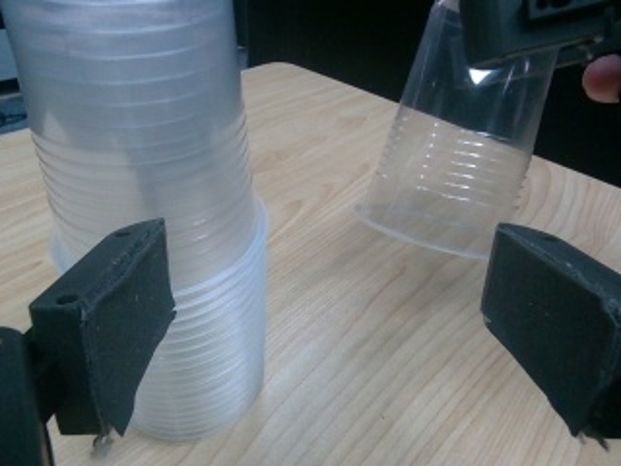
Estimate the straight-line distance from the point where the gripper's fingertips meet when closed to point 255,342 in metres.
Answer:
0.071

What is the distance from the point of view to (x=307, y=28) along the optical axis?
4.401ft

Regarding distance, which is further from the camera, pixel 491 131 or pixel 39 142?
pixel 491 131

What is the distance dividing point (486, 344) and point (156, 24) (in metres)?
0.217

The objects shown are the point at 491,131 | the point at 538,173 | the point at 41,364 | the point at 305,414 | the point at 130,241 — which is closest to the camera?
the point at 41,364

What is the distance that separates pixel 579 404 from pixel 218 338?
102 mm

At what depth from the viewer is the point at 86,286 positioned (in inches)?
2.63

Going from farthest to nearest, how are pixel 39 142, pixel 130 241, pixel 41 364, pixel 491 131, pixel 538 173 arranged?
pixel 538 173 > pixel 491 131 > pixel 39 142 > pixel 130 241 > pixel 41 364

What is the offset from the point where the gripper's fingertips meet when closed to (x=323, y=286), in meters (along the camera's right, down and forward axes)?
(0.003, 0.025, 0.139)

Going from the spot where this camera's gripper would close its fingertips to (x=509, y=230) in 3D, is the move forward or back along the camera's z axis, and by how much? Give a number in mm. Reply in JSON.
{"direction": "back", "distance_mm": 17}

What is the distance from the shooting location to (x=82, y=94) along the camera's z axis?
0.092 m

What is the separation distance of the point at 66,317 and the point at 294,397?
0.497ft

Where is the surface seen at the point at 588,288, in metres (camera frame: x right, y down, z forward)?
(0.048, 0.010, 0.075)

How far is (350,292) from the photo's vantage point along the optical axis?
25.0cm

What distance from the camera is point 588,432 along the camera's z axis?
7.6 centimetres

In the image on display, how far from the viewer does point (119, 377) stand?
7.3 centimetres

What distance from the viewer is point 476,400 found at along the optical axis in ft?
0.664

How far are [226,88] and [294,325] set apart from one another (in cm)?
14.9

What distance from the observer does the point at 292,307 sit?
0.237 metres

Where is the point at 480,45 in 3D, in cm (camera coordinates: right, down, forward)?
(5.7, -6.3, 14.3)

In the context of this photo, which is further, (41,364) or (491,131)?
(491,131)

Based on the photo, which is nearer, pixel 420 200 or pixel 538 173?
pixel 420 200

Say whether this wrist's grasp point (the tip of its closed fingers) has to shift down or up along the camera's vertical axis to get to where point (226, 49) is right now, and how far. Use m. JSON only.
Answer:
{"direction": "up", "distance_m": 0.052}

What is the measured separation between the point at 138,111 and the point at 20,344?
0.057m

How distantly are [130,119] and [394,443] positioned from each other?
16.6 cm

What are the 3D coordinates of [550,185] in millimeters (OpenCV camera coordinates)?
(205, -41, 370)

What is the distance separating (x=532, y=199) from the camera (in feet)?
1.144
